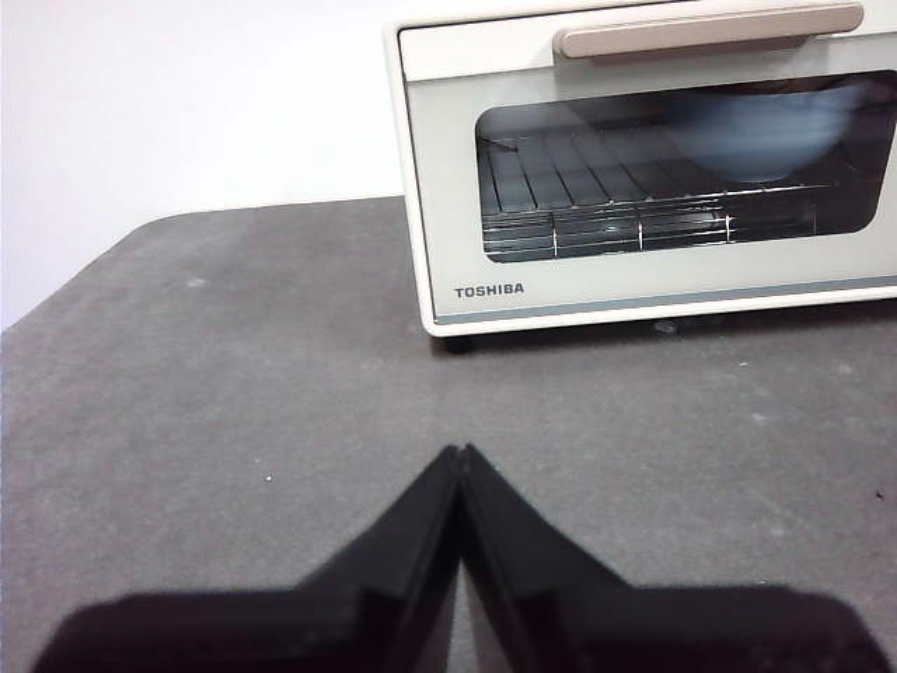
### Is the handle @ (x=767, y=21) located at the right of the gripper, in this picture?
Yep.

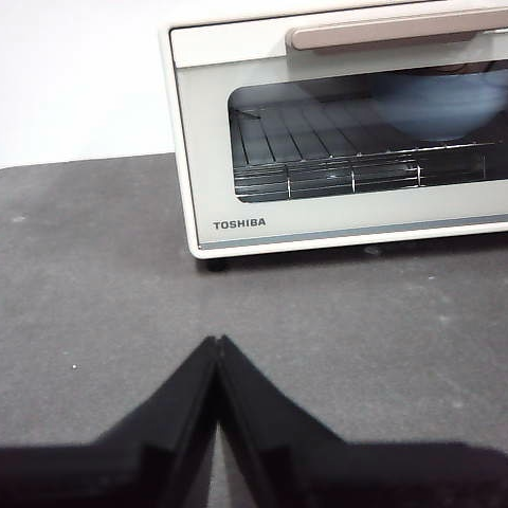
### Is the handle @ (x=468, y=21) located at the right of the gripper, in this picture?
Yep.

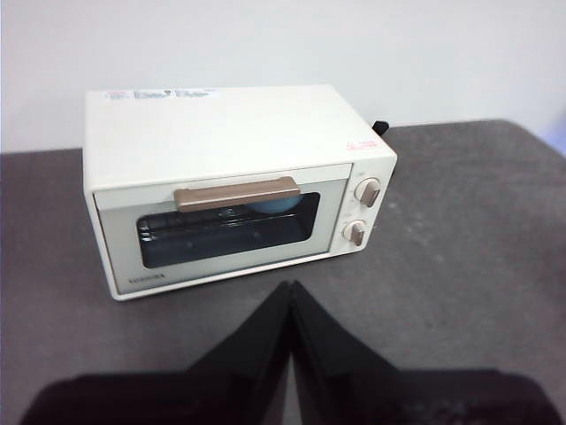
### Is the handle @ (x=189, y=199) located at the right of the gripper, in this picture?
Nope.

